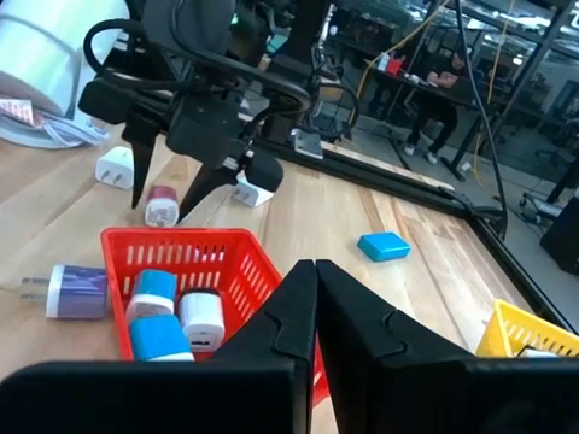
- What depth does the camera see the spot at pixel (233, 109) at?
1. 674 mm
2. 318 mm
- 2
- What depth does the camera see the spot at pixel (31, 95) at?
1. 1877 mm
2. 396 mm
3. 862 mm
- 2
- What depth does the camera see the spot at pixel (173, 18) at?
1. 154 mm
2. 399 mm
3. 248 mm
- 3
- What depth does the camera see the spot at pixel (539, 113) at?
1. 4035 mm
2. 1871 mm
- 1
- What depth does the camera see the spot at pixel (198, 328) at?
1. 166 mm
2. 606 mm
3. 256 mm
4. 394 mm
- 3
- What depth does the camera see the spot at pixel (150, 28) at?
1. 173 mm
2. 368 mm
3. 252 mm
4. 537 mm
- 3
